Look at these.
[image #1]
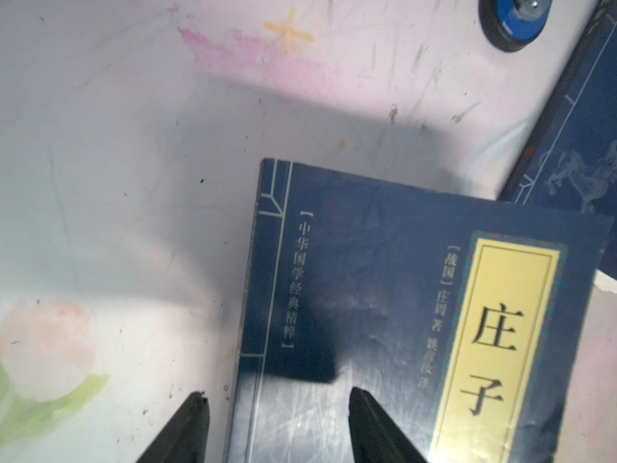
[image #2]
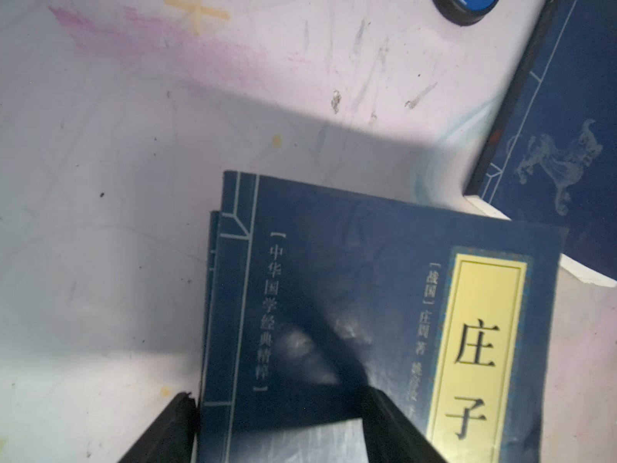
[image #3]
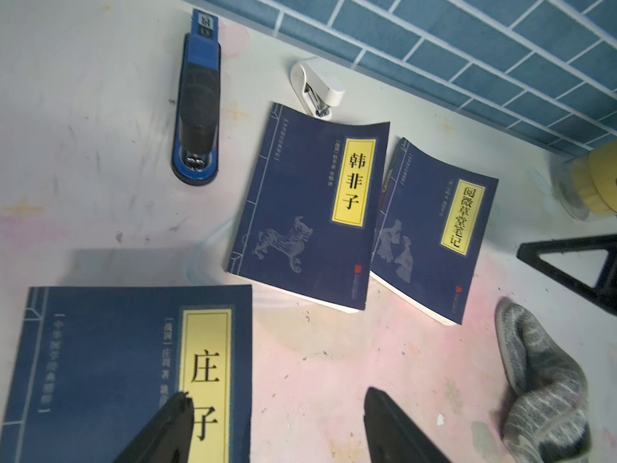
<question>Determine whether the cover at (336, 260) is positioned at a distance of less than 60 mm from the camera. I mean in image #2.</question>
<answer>No</answer>
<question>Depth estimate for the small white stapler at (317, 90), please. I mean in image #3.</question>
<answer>That's 289 mm.</answer>
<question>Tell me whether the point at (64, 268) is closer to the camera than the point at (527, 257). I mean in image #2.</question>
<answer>Yes</answer>
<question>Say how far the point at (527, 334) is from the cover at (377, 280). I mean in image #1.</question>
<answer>69 mm or so.</answer>
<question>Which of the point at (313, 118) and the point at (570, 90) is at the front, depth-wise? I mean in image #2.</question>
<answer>The nearer one is the point at (313, 118).</answer>
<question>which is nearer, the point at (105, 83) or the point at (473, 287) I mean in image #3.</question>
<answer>It's the point at (105, 83).</answer>
